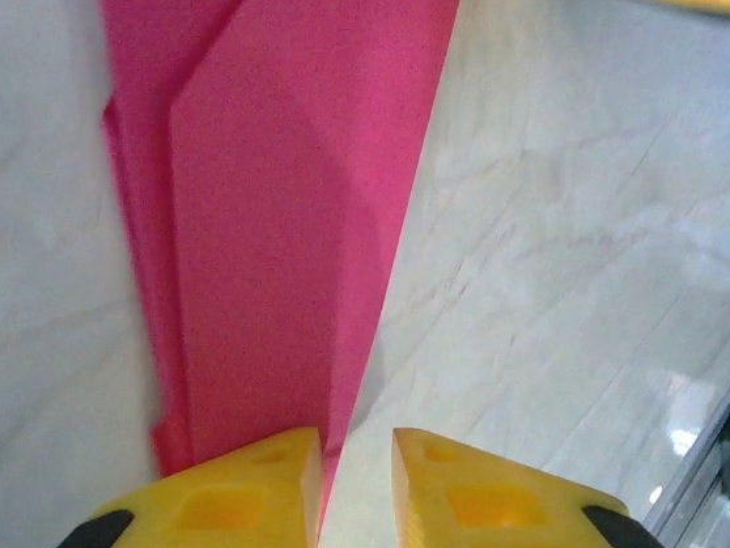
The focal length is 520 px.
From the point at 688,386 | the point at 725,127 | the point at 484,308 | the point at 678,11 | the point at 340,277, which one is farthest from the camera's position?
the point at 688,386

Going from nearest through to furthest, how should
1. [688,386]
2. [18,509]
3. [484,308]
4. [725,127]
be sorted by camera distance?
[18,509] < [484,308] < [725,127] < [688,386]

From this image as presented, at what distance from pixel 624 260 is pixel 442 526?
0.124m

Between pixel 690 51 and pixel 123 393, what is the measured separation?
17.8 cm

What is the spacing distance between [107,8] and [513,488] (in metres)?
0.080

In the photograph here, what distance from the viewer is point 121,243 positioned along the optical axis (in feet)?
0.217

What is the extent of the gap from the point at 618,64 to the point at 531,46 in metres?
0.038

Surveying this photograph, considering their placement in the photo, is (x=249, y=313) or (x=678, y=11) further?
(x=678, y=11)

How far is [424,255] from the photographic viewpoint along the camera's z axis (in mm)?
102

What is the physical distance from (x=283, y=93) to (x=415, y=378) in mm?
63

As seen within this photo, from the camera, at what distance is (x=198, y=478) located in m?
0.072

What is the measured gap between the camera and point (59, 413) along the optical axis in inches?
2.59

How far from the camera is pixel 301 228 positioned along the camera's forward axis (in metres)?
0.083

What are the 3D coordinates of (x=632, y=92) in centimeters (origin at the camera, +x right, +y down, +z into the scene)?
(7.2, -4.9, 13.9)

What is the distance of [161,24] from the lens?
0.063 meters

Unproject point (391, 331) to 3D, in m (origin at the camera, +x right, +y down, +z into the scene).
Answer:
(0.005, 0.011, 0.101)

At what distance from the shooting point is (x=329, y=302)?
89 mm

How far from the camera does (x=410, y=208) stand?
9.7 centimetres

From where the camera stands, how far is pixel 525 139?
114 millimetres

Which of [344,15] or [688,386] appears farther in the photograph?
[688,386]

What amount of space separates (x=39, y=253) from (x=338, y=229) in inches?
1.74

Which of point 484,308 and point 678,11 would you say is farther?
point 678,11

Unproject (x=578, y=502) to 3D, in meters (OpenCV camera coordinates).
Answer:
(0.027, 0.029, 0.066)
